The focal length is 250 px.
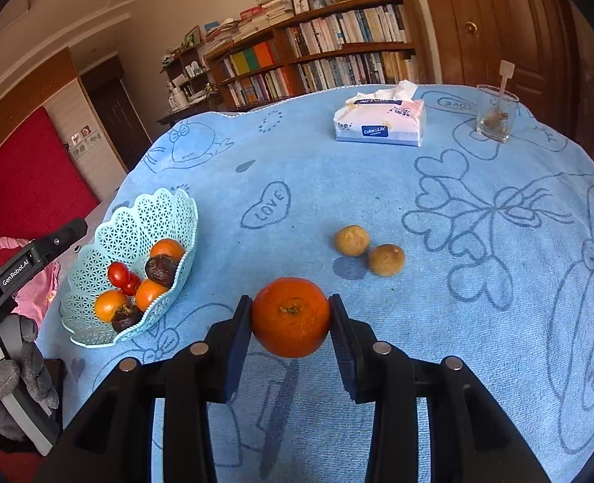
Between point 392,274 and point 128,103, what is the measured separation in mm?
6256

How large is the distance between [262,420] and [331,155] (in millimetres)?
311

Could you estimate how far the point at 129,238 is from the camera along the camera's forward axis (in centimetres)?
29.3

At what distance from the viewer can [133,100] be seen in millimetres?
3810

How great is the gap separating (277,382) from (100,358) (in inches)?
8.36

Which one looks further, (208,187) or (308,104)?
(308,104)

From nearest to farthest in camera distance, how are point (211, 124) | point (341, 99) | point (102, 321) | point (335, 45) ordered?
point (102, 321)
point (341, 99)
point (211, 124)
point (335, 45)

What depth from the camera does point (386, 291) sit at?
0.581 ft

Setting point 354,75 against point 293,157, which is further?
point 354,75

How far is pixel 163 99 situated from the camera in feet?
9.807

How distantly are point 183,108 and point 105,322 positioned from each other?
2.535m

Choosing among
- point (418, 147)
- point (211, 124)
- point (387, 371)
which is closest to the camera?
point (387, 371)

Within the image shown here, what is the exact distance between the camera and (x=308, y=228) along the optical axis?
0.808 feet

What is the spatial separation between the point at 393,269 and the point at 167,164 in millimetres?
441

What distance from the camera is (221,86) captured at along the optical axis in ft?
5.711

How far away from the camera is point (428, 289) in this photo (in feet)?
0.545

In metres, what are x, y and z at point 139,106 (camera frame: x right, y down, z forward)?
(-3.343, -2.860, 3.847)

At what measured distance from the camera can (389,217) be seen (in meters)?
0.225

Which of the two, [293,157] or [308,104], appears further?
[308,104]

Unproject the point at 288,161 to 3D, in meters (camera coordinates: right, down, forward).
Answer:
(-0.013, -0.115, 0.343)

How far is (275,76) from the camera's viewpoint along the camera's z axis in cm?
143.7

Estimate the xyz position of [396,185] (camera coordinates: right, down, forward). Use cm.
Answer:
(11.0, -6.1, 25.0)

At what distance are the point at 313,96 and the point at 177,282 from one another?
0.475 meters
